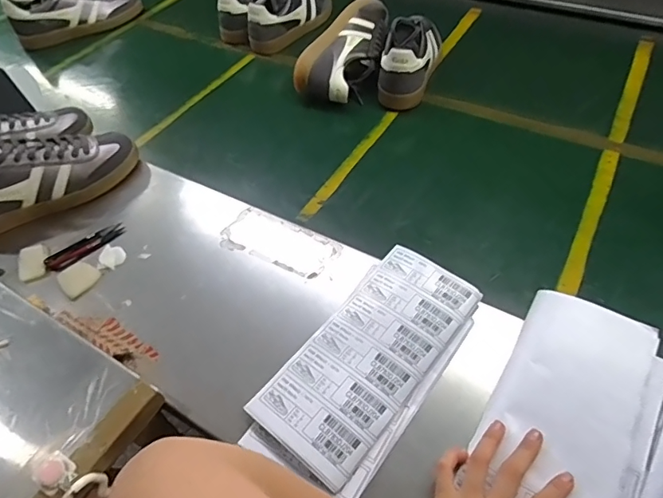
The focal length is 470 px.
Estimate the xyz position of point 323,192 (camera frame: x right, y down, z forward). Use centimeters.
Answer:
(-1.0, -8.4, 70.5)

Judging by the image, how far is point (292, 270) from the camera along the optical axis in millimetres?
586

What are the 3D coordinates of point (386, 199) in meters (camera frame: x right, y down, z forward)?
(0.080, -0.070, 0.671)

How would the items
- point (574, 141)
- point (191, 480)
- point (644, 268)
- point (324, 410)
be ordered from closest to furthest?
1. point (191, 480)
2. point (324, 410)
3. point (644, 268)
4. point (574, 141)

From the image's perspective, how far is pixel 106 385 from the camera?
1.590ft

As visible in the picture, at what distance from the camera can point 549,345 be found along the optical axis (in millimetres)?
474

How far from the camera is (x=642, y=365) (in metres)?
0.452

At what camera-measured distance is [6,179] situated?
2.077ft

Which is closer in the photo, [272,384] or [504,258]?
[272,384]

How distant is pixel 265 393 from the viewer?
18.57 inches

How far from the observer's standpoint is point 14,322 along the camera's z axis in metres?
0.539

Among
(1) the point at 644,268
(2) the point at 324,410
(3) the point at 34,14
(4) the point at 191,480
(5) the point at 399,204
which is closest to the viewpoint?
(4) the point at 191,480

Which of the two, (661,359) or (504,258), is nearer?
(661,359)

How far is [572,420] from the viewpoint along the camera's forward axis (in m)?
0.433

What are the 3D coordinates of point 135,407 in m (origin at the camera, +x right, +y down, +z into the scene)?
(-0.188, 0.152, 0.459)

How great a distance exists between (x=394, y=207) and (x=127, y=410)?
1.343 ft

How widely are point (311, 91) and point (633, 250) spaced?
548mm

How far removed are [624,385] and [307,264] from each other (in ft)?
1.176

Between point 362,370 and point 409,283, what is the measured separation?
0.384 ft

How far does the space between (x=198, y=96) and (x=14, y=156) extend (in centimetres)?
36.6

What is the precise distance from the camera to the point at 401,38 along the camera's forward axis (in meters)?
0.835

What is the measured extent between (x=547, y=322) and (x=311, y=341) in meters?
0.248

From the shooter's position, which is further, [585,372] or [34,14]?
[34,14]
